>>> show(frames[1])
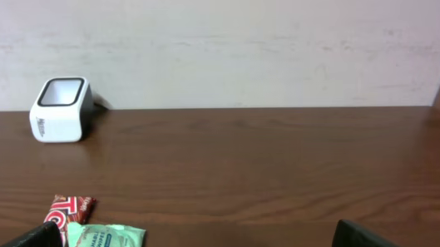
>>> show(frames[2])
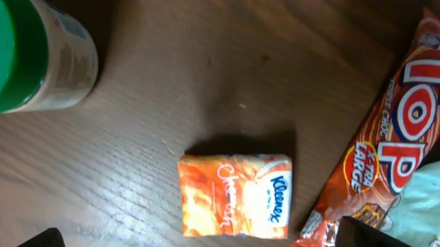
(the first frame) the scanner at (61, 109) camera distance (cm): 45.7
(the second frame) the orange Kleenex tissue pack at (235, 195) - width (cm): 6.8
